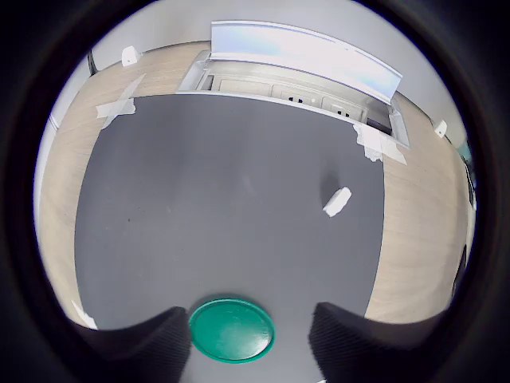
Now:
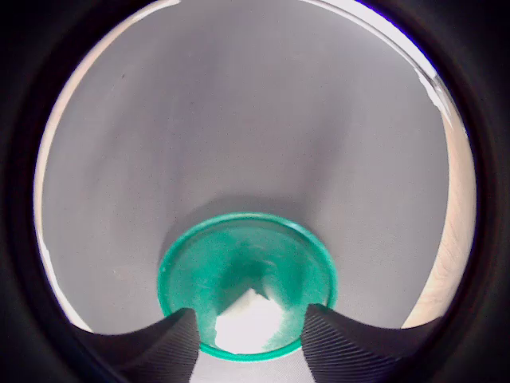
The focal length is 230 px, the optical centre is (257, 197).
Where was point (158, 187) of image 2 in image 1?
[178, 291]
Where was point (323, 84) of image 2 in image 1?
[249, 221]
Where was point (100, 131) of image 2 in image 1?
[130, 259]
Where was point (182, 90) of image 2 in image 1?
[173, 241]
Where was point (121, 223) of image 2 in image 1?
[163, 307]
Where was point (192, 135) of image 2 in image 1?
[187, 267]
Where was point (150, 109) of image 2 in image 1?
[160, 252]
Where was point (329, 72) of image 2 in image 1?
[254, 207]
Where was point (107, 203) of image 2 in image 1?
[152, 298]
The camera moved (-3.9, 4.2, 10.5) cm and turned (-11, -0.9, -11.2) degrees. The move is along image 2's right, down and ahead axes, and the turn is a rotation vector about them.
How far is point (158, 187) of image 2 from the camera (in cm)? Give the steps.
In image 1: (178, 291)
Lens distortion: too large to triangulate
Estimated depth: about 9.5 cm
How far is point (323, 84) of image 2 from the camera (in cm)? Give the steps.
In image 1: (249, 221)
Lens distortion: too large to triangulate
Estimated depth: about 10.2 cm
